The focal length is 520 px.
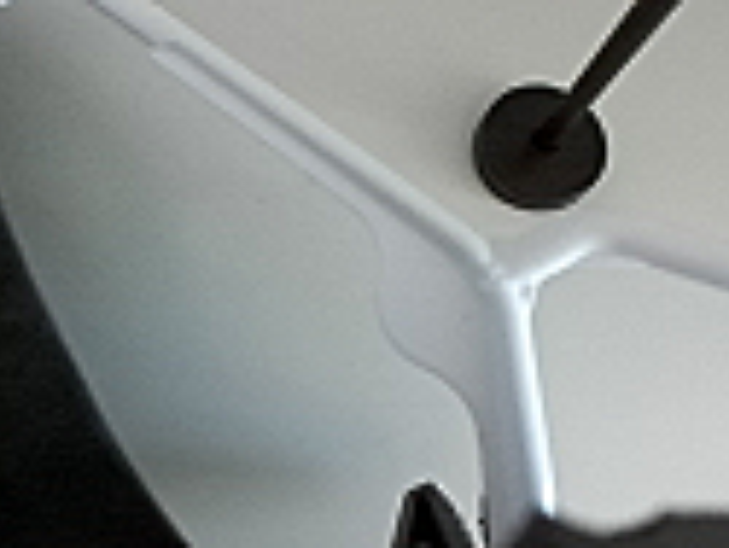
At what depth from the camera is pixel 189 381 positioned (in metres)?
0.139

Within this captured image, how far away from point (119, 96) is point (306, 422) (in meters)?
0.109

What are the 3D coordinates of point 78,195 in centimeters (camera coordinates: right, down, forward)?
(-8.1, -2.2, 14.8)

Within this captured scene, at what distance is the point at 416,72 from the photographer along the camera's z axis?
155 mm

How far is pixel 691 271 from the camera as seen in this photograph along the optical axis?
0.477ft

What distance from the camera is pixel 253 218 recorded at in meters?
0.148

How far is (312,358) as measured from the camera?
0.141m

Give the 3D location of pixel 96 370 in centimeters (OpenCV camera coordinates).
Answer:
(-7.3, 2.6, 14.0)

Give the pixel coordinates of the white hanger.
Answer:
(504,364)

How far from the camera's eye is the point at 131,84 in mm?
155

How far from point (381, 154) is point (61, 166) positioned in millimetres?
92

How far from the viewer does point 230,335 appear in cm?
14.2

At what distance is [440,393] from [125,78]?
12.9 cm

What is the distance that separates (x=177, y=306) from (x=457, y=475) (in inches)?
3.47

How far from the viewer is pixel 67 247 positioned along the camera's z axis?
146 mm
